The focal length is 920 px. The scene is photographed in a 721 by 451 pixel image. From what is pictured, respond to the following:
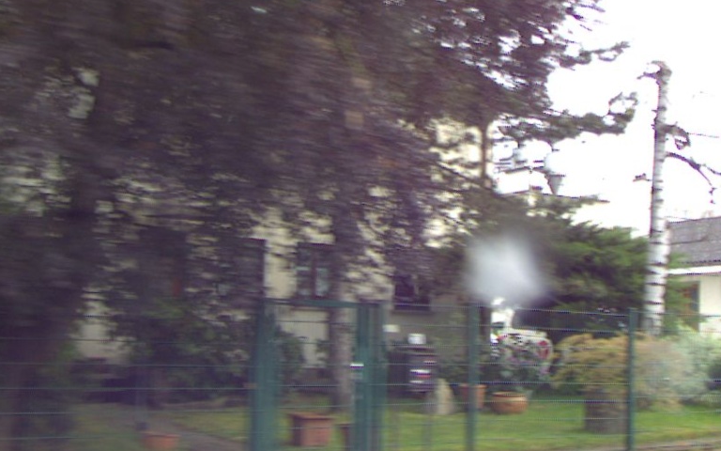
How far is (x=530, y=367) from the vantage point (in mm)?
16524

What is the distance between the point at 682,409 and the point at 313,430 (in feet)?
20.6

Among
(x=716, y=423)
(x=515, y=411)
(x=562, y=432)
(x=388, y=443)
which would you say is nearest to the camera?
(x=388, y=443)

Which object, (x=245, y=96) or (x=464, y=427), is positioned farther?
(x=464, y=427)

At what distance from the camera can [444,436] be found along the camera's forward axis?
424 inches

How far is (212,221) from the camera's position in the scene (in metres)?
8.84

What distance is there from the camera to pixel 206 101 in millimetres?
6852

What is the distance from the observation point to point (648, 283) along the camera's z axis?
49.1 feet

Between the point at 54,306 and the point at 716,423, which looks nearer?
the point at 54,306

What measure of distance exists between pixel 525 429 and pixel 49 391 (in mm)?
5832

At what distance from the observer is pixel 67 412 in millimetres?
9196

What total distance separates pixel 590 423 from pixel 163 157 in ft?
25.8

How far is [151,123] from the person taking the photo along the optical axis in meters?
7.02

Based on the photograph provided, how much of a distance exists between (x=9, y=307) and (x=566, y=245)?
1105cm

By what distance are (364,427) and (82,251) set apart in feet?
11.3

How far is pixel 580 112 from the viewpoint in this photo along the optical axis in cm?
1489

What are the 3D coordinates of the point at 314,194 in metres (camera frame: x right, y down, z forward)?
(-0.44, -0.27, 8.61)

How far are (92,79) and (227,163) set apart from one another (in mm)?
1265

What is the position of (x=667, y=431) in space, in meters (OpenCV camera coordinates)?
(4.02, 2.60, 12.13)

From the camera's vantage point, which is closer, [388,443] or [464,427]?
[388,443]

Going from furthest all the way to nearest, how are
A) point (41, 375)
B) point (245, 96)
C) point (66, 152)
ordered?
point (41, 375) > point (245, 96) > point (66, 152)

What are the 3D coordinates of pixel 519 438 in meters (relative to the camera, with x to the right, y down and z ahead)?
(1.91, 2.47, 11.08)

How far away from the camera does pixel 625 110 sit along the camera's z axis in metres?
14.1
